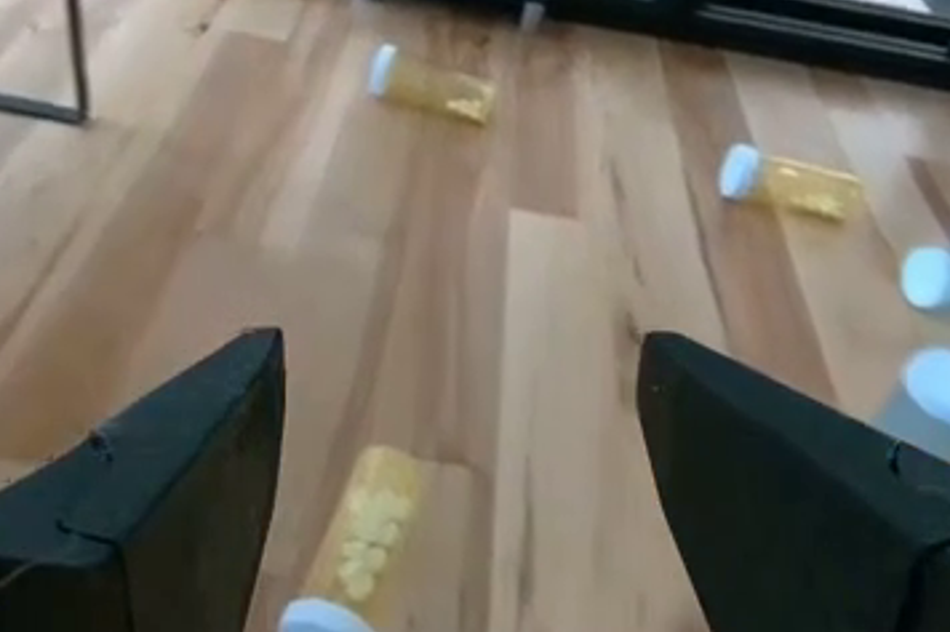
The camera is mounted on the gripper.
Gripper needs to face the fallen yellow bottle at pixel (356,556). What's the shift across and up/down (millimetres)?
That's 24mm left and 126mm down.

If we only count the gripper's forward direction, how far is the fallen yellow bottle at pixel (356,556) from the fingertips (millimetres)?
111mm forward.

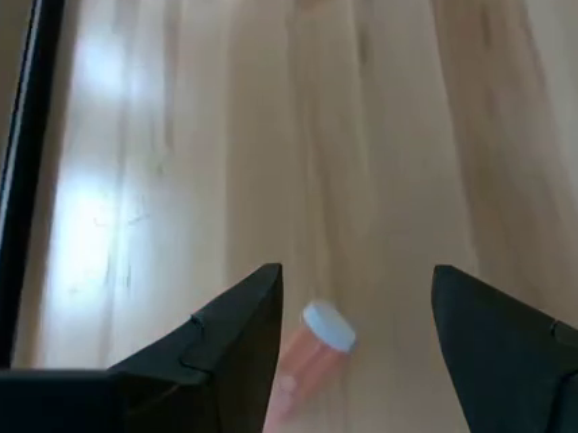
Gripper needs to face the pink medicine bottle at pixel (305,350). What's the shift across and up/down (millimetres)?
That's 20mm left and 82mm down.

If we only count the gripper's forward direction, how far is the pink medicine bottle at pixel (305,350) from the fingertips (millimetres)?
80mm forward.

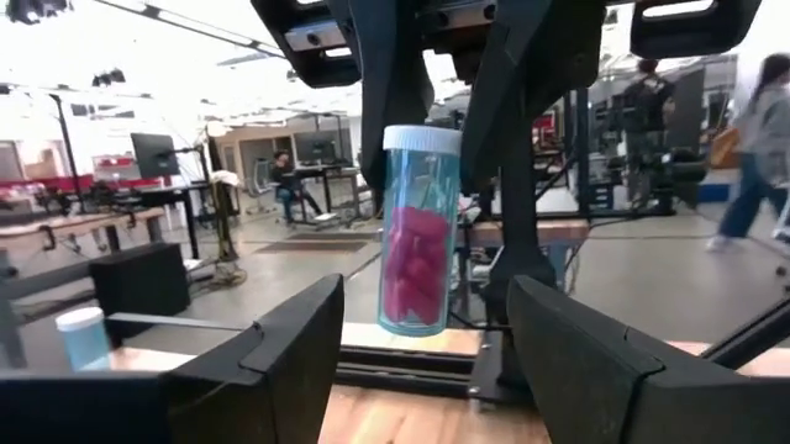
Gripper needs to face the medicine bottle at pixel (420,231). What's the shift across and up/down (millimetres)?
That's 4mm left and 17mm up.

